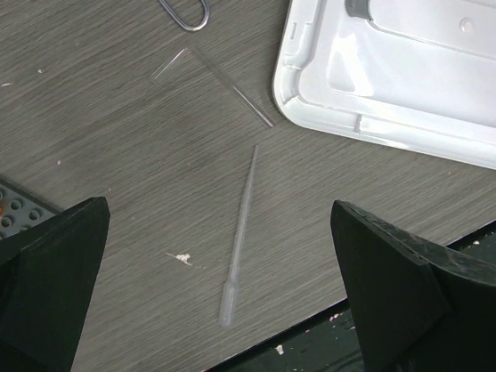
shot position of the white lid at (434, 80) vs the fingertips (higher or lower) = higher
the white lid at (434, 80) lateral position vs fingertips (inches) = right: 6.9
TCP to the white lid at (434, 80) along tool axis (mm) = 170
